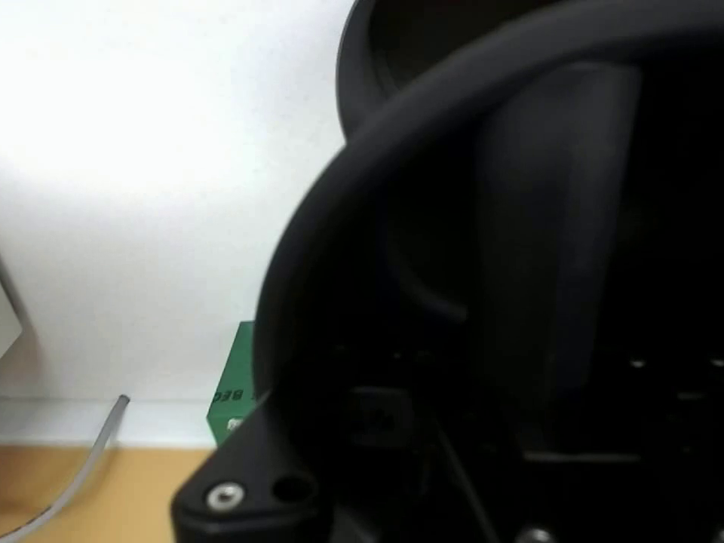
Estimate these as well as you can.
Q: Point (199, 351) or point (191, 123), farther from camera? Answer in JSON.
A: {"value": "point (199, 351)"}
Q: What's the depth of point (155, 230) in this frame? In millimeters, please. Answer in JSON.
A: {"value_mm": 490}
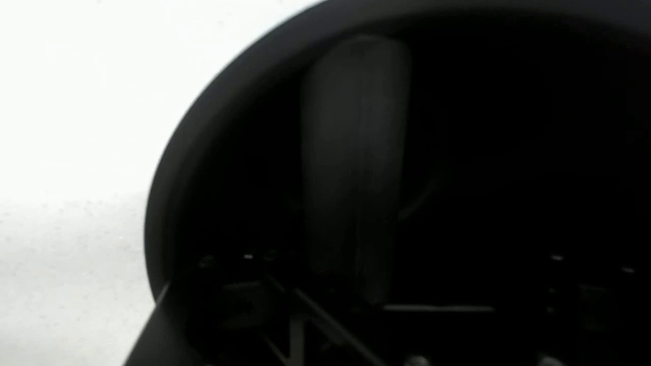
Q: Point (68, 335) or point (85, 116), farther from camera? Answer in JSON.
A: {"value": "point (68, 335)"}
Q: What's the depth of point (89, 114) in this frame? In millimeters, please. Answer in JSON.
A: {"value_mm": 235}
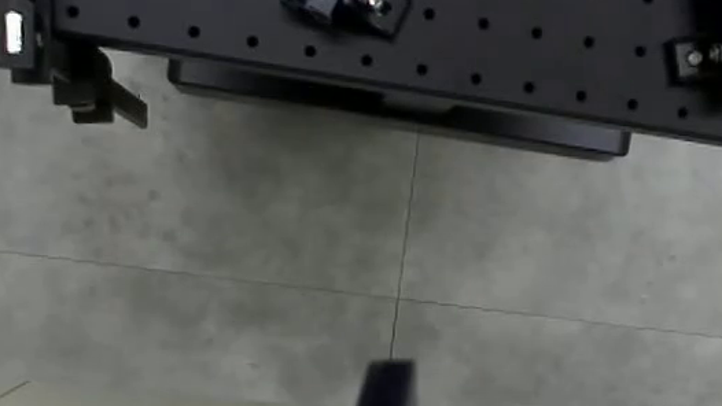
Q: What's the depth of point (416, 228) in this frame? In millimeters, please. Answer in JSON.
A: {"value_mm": 1381}
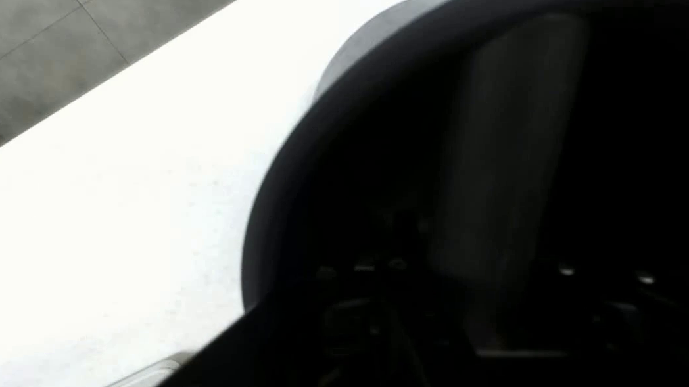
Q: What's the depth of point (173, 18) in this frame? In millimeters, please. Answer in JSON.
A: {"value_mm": 1071}
